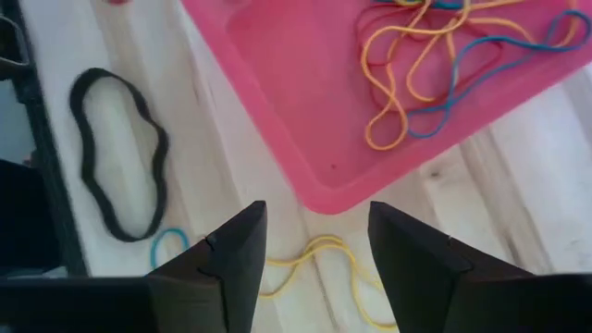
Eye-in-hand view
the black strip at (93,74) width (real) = 7 cm.
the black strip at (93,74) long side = 14 cm.
